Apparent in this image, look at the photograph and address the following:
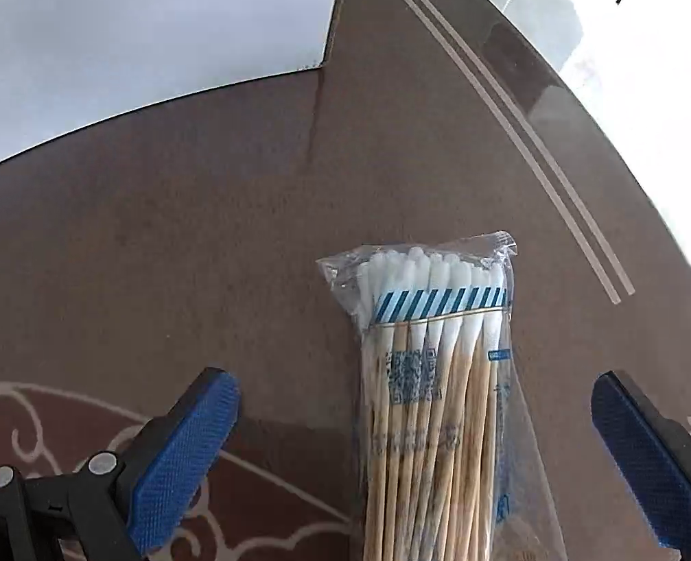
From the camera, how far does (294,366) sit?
0.447 ft

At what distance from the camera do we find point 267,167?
16.6cm

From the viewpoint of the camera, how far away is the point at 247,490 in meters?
0.118

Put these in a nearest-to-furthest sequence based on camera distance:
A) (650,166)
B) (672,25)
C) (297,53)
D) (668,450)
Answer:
(668,450) < (297,53) < (650,166) < (672,25)

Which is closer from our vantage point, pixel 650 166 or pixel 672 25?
pixel 650 166

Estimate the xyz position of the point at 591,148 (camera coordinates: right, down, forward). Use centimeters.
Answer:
(14.3, -7.7, 20.9)

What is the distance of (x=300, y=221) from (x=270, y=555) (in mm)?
118

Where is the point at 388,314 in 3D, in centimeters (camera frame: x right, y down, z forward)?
(1.2, 1.0, 12.1)

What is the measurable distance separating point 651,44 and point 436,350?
8.108 ft

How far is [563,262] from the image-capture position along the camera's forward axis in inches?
6.71

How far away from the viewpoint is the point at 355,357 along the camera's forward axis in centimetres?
14.1

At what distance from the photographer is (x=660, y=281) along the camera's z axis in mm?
176

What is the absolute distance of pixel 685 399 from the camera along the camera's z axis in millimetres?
150

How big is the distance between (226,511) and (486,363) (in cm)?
9.4

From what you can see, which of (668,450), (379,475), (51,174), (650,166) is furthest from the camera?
(650,166)

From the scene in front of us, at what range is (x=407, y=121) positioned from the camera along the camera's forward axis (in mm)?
190

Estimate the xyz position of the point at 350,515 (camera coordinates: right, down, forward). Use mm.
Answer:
(-1, 74, 119)

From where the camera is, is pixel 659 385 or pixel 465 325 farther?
pixel 659 385

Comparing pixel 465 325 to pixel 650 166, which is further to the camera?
pixel 650 166

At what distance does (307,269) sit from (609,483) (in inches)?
5.77

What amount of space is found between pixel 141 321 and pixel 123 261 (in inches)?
0.96

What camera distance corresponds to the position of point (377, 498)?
10.6 cm

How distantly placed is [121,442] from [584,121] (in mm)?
288
